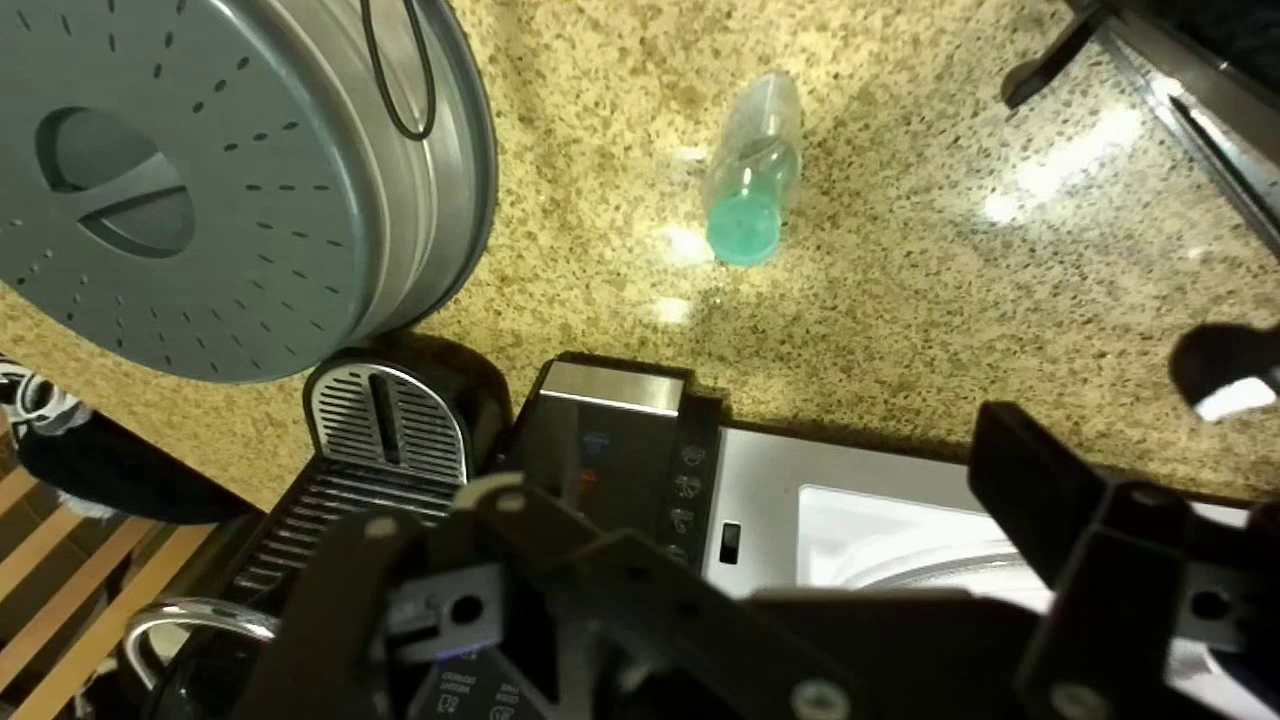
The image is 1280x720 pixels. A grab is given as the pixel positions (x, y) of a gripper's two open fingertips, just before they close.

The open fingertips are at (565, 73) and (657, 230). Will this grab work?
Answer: No

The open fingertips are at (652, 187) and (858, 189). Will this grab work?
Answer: Yes

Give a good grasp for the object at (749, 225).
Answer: [[679, 173], [828, 192]]

